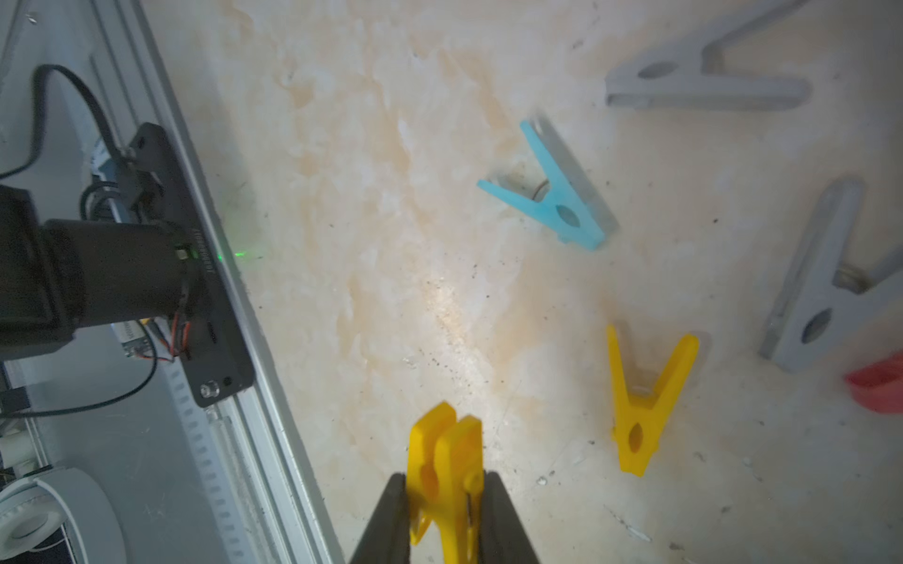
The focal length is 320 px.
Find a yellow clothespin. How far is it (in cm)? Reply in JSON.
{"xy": [443, 482], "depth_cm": 7.7}
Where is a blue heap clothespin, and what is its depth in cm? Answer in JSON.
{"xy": [562, 212], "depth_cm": 13.3}
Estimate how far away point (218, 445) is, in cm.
26.4
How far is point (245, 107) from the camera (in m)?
0.215
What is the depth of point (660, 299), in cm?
12.7
